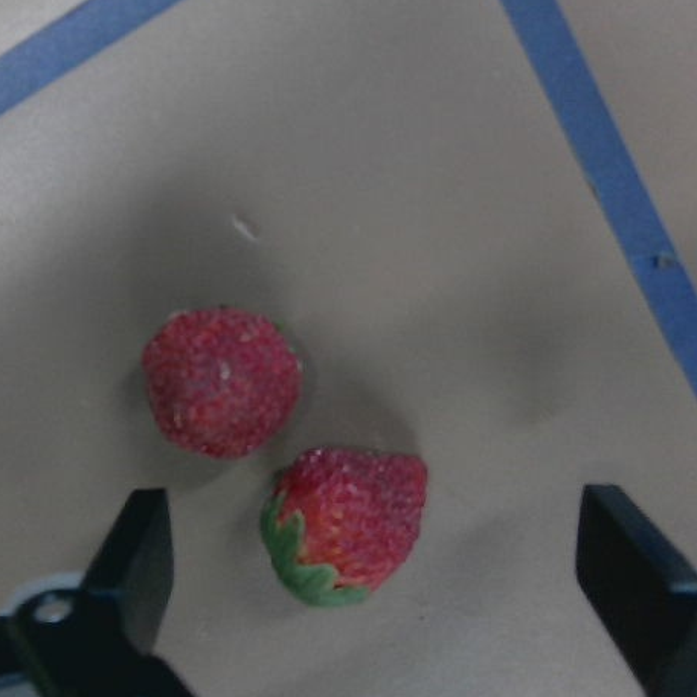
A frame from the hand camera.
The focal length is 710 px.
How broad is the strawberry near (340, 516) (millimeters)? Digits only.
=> 32
